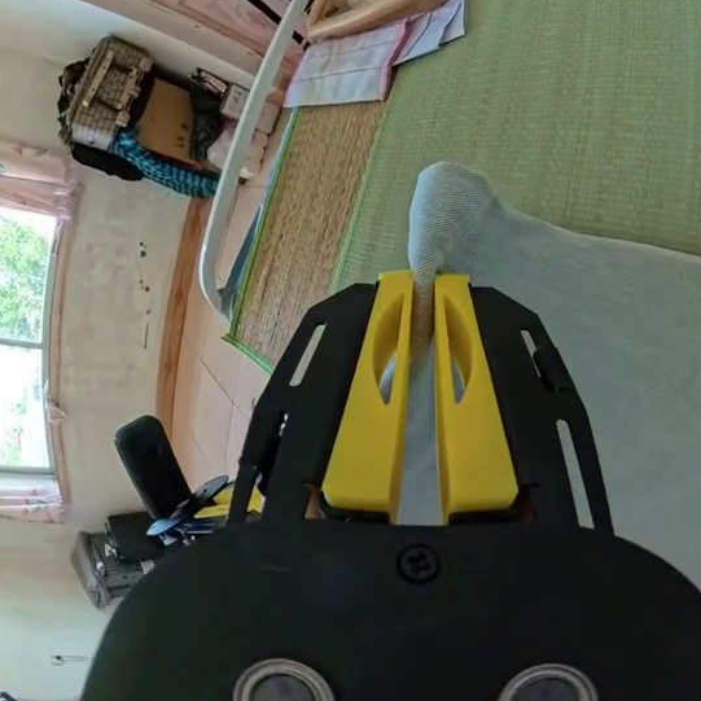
Q: Tell me the distance from the camera to the spot at pixel (214, 419). In millimetres, please. Leave out the unit.
A: 1983
Q: Say whether the spot at pixel (508, 406) is located less than 40 mm from the camera that shot this.
A: no
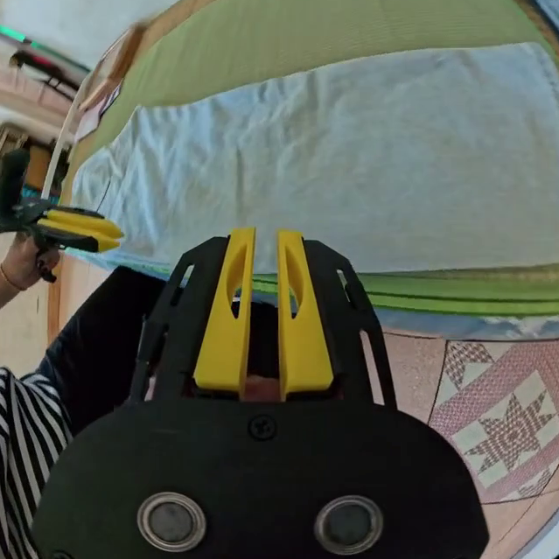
Q: Tell me the distance from the camera to the spot at pixel (276, 50). In millimetres, please. Leave out the unit.
A: 238
Q: Say whether the spot at pixel (370, 136) is located less than 230 mm from the camera that shot this.
A: yes
